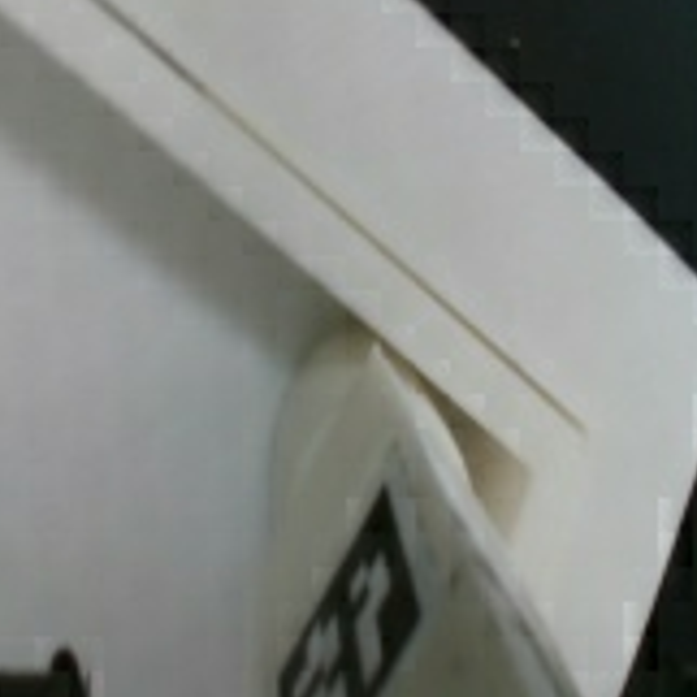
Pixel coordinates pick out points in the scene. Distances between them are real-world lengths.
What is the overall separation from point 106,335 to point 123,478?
0.016 metres

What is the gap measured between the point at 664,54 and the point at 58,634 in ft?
0.441

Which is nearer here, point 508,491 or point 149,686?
point 508,491

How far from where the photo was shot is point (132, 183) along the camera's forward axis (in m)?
0.122

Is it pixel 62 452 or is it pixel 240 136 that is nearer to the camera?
pixel 240 136

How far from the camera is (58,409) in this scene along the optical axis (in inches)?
4.95

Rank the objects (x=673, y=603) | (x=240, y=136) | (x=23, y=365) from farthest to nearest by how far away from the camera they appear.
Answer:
1. (x=673, y=603)
2. (x=23, y=365)
3. (x=240, y=136)

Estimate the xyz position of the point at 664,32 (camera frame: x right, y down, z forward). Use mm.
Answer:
(61, -34, 136)

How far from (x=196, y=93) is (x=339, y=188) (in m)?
0.022

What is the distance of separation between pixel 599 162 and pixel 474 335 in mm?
45

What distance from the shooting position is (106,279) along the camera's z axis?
0.406 feet

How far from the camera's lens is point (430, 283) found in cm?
10.7

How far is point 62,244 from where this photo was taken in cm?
12.2

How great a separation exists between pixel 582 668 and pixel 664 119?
0.063m

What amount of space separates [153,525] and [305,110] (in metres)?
0.059

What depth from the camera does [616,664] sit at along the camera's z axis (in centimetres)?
12.1

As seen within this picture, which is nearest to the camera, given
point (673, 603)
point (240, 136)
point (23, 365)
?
point (240, 136)

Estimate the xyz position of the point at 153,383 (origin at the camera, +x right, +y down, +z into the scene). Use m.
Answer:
(-0.037, 0.004, 0.128)

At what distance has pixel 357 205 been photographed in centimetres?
10.4

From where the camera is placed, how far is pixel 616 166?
0.138 m

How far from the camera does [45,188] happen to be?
120 millimetres

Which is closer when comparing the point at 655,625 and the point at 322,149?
the point at 322,149

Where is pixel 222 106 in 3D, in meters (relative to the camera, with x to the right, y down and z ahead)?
(-0.018, -0.020, 0.099)
